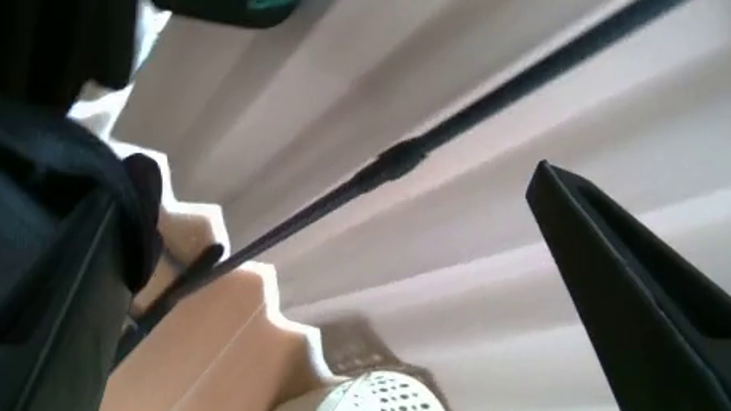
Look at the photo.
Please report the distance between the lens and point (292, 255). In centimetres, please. ~126.0 cm.
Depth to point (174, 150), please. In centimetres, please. ~120.1 cm.
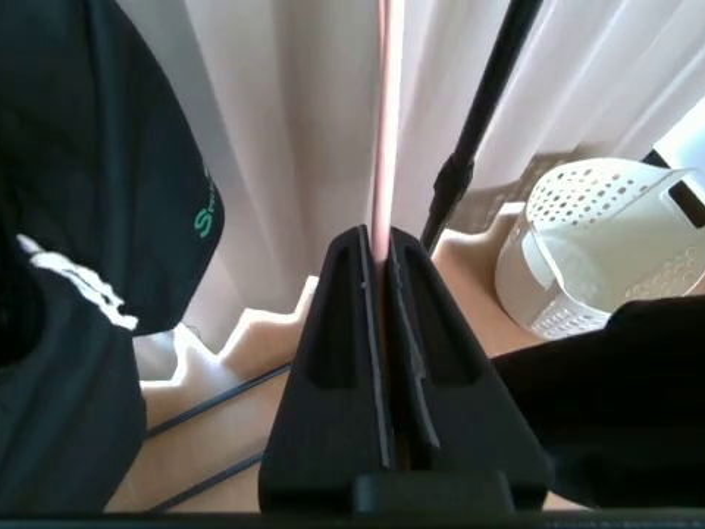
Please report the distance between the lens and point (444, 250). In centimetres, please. ~132.9 cm.
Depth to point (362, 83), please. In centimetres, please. ~61.7 cm.
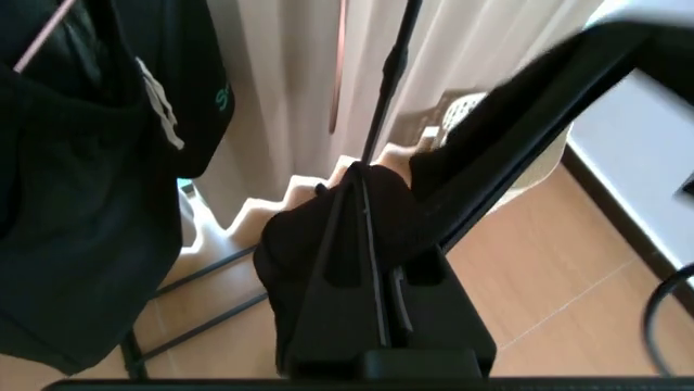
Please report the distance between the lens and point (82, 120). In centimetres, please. ~29.4 cm.
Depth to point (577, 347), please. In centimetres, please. ~115.1 cm.
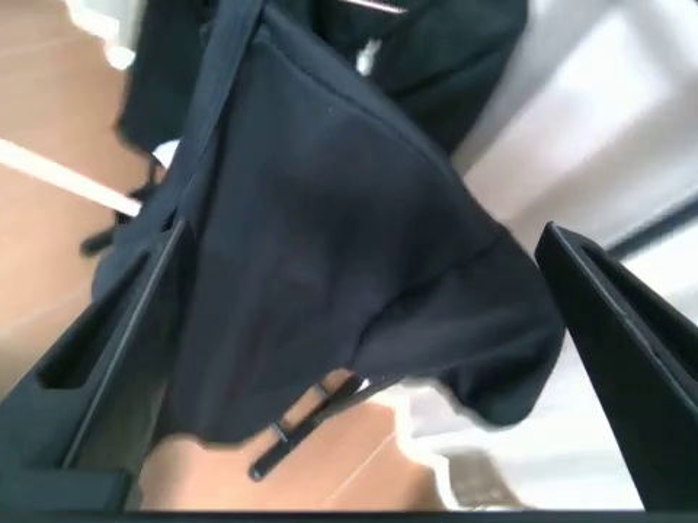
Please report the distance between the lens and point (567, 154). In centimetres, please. ~68.4 cm.
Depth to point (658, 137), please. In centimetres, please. ~58.9 cm.
